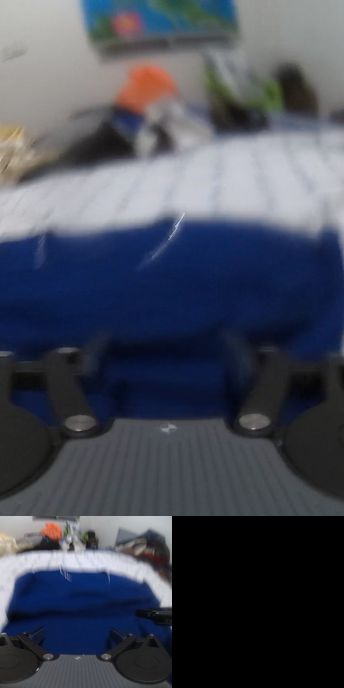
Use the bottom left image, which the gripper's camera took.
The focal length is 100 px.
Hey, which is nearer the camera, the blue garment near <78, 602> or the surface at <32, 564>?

blue garment near <78, 602>

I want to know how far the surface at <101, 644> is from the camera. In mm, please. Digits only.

149

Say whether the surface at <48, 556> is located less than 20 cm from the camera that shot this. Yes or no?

no

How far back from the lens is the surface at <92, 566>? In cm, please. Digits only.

41.8

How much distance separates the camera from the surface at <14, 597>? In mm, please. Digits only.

162

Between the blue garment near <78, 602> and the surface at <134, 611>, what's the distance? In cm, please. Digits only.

14.3

